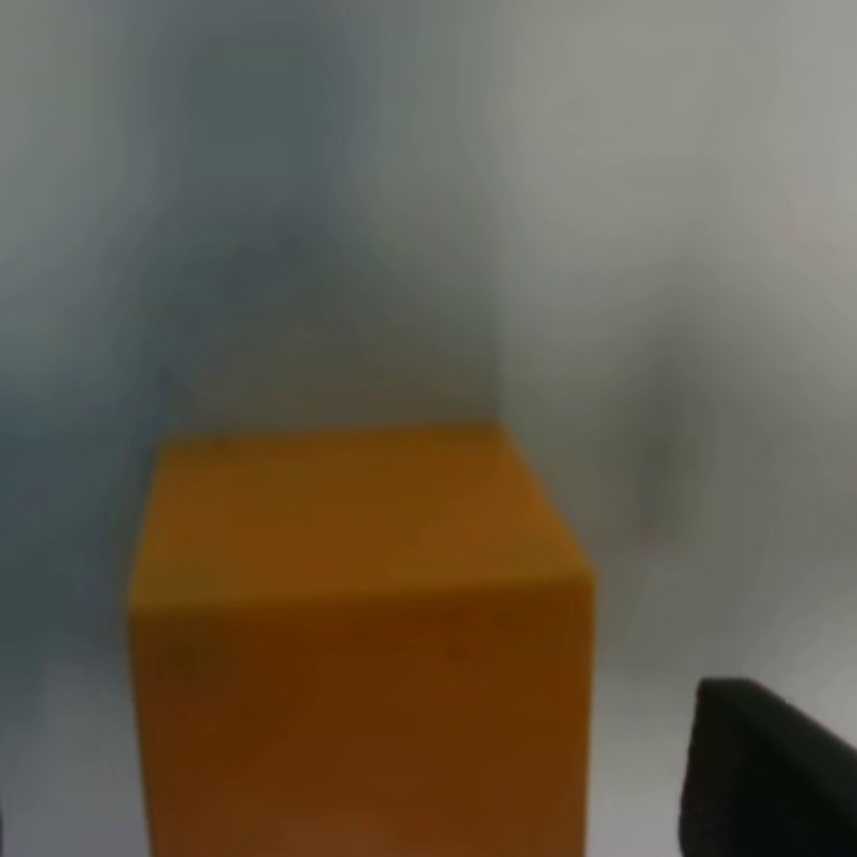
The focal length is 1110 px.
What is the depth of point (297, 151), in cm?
12.1
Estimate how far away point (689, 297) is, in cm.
12.8
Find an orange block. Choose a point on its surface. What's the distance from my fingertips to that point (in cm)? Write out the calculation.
Where the fingertips would meet: pixel (356, 717), depth ≈ 12.4 cm
Orange block: pixel (363, 605), depth ≈ 9.5 cm
Forward = object depth − fingertip depth = 9.5 − 12.4 = -2.9 cm
Right of the fingertips ≈ 0.0 cm
Down from the fingertips ≈ -1.7 cm
Straight-line distance = √(forward² + right² + down²) = √((-2.9)² + 0.0² + (-1.7)²) = 3.4 cm
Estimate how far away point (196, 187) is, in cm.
12.1
